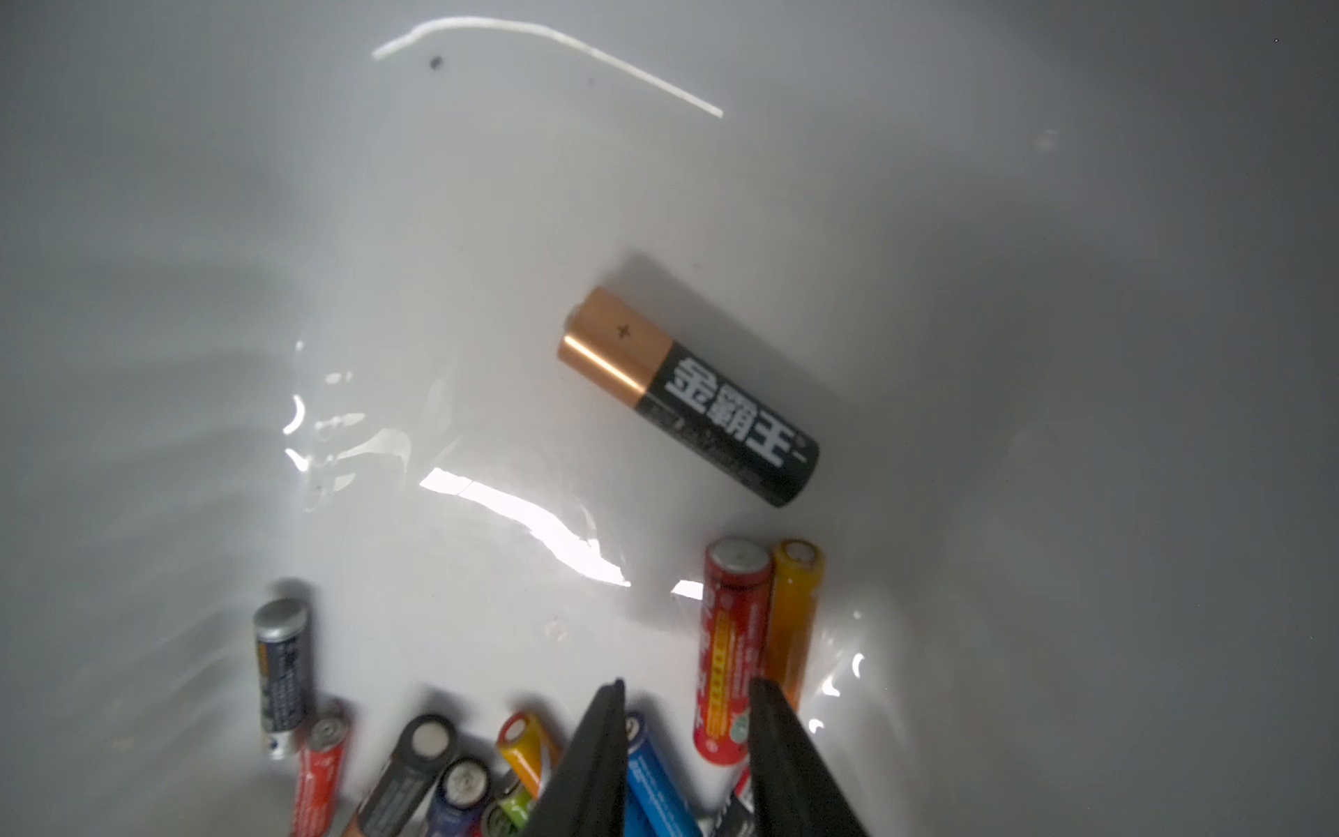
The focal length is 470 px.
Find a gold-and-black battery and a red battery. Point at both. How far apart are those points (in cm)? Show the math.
Gold-and-black battery: pixel (644, 367), depth ≈ 8.1 cm
Red battery: pixel (736, 579), depth ≈ 9.6 cm
Difference in the image plane ≈ 4.2 cm
Depth difference = 9.6 - 8.1 = 1.5 cm
Straight-line distance = √(difference in the image plane² + depth difference²) = √(4.2² + 1.5²) = 4.5 cm
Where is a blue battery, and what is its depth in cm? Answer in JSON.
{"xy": [657, 794], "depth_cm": 12.2}
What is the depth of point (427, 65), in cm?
7.6
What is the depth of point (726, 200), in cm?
8.0
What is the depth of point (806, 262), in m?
0.083
